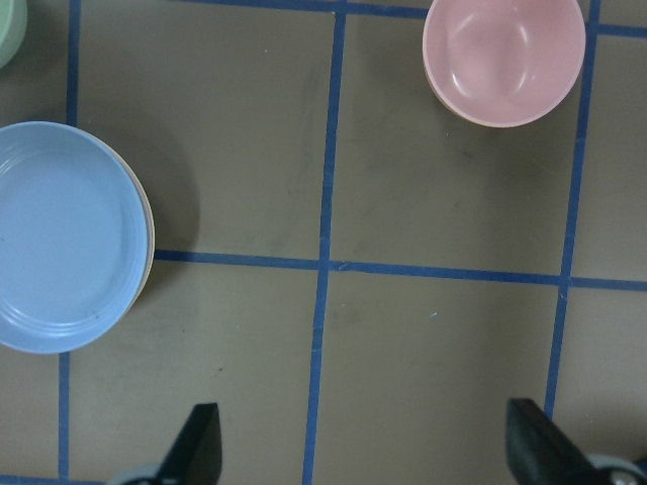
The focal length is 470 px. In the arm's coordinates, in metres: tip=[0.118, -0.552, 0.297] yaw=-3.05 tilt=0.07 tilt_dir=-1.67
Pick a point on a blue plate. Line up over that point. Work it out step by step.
Blue plate: at (75, 224)
Going straight down, the gripper lands at: (335, 293)
Gap right in the image ≈ -0.242 m
Gap up in the image ≈ 0.072 m
Image right, in the arm's axes = (cos(yaw), sin(yaw)) = (cos(-3.05), sin(-3.05)) = (-0.996, -0.091)
Image up, in the arm's axes = (-sin(yaw), cos(yaw)) = (0.091, -0.996)
Move = gap right × image right + gap up × image up = -0.242 × (-0.996, -0.091) + 0.072 × (0.091, -0.996) = (0.248, -0.050) m
Goal = tip + move = (0.118, -0.552) + (0.248, -0.050) = (0.366, -0.602) m
Distance to move = √(0.248² + (-0.050)²) = 0.253 m
Lined up to begin with (within 0.02 m)? 0.253 ≥ 0.02, so no
